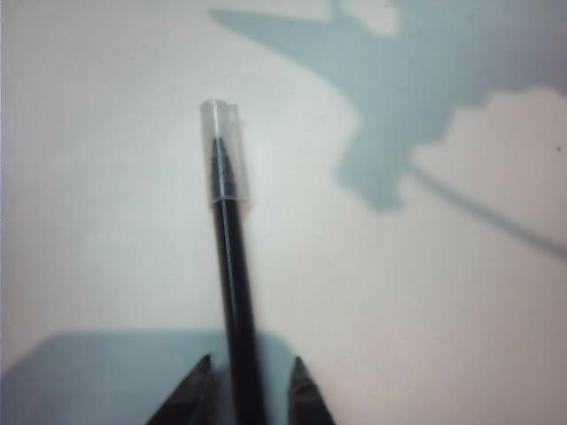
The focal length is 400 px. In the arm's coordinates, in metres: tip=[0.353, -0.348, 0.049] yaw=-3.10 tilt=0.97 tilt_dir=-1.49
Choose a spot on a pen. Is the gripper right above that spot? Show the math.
Pen: at (232, 275)
Going straight down, the gripper lands at: (255, 377)
Error right in the image ≈ -0.007 m
Error up in the image ≈ 0.025 m
Image right, in the arm's axes = (cos(yaw), sin(yaw)) = (cos(-3.10), sin(-3.10)) = (-0.999, -0.042)
Image up, in the arm's axes = (-sin(yaw), cos(yaw)) = (0.042, -0.999)
Move = error right · image right + error up · image up = -0.007 · (-0.999, -0.042) + 0.025 · (0.042, -0.999) = (0.008, -0.025) m
Target = tip + move = (0.353, -0.348) + (0.008, -0.025) = (0.361, -0.373) m
Length of the move = √(0.008² + (-0.025)²) = 0.026 m
Lined up (within 0.02 m)? 0.026 ≥ 0.02, so no
